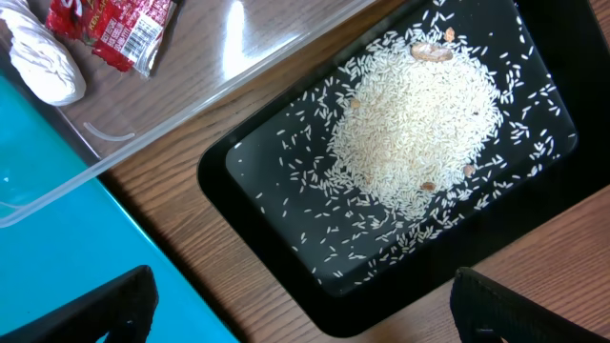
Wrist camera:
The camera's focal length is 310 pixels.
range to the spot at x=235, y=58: 9 inches.
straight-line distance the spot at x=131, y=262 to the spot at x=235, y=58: 8 inches.
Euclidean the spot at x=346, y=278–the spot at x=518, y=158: 7 inches.
